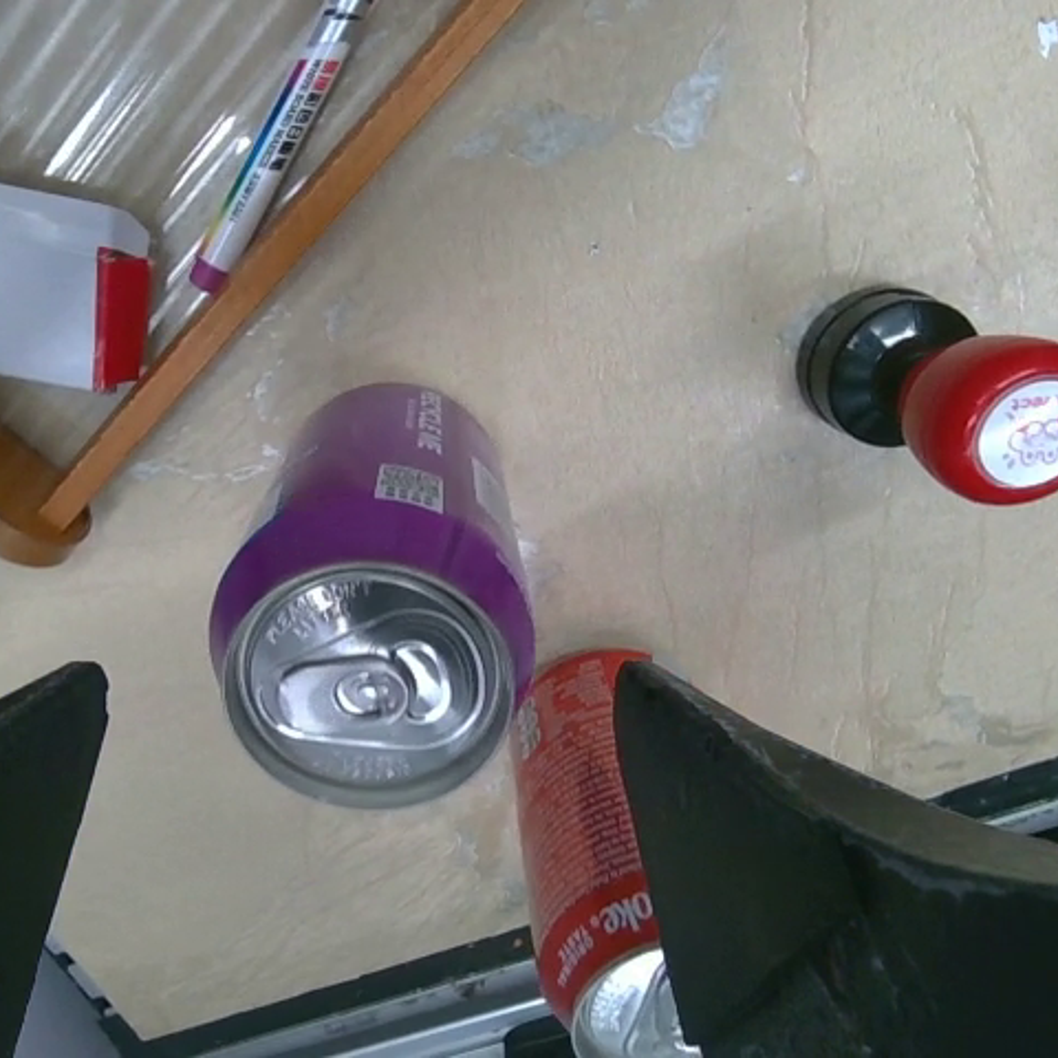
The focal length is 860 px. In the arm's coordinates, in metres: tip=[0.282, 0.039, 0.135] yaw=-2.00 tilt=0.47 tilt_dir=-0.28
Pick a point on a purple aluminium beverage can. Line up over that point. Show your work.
Purple aluminium beverage can: pixel (373, 616)
Going straight down, the gripper lands at: (363, 655)
Error right in the image ~ 0.002 m
Error up in the image ~ 0.008 m
Image right, in the arm's axes = (cos(yaw), sin(yaw)) = (cos(-2.00), sin(-2.00)) = (-0.416, -0.909)
Image up, in the arm's axes = (-sin(yaw), cos(yaw)) = (0.909, -0.416)
Move = error right * image right + error up * image up = 0.002 * (-0.416, -0.909) + 0.008 * (0.909, -0.416) = (0.006, -0.005) m
Target = tip + move = (0.282, 0.039) + (0.006, -0.005) = (0.288, 0.034) m
Length of the move = sqrt(0.006**2 + (-0.005)**2) = 0.008 m
Lined up already (within 0.02 m)? 0.008 < 0.02, so yes
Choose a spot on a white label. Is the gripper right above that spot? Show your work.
White label: pixel (411, 486)
Going straight down, the gripper lands at: (363, 655)
Error right in the image ~ 0.007 m
Error up in the image ~ 0.025 m
Image right, in the arm's axes = (cos(yaw), sin(yaw)) = (cos(-2.00), sin(-2.00)) = (-0.416, -0.909)
Image up, in the arm's axes = (-sin(yaw), cos(yaw)) = (0.909, -0.416)
Move = error right * image right + error up * image up = 0.007 * (-0.416, -0.909) + 0.025 * (0.909, -0.416) = (0.020, -0.017) m
Target = tip + move = (0.282, 0.039) + (0.020, -0.017) = (0.302, 0.022) m
Length of the move = sqrt(0.020**2 + (-0.017)**2) = 0.026 m
Lined up (within 0.02 m)? 0.026 >= 0.02, so no
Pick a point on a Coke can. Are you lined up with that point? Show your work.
Coke can: pixel (602, 979)
Going straight down, the gripper lands at: (363, 655)
Error right in the image ~ 0.051 m
Error up in the image ~ -0.080 m
Image right, in the arm's axes = (cos(yaw), sin(yaw)) = (cos(-2.00), sin(-2.00)) = (-0.416, -0.909)
Image up, in the arm's axes = (-sin(yaw), cos(yaw)) = (0.909, -0.416)
Move = error right * image right + error up * image up = 0.051 * (-0.416, -0.909) + (-0.080) * (0.909, -0.416) = (-0.094, -0.013) m
Target = tip + move = (0.282, 0.039) + (-0.094, -0.013) = (0.188, 0.026) m
Length of the move = sqrt((-0.094)**2 + (-0.013)**2) = 0.095 m
Lined up (within 0.02 m)? 0.095 >= 0.02, so no
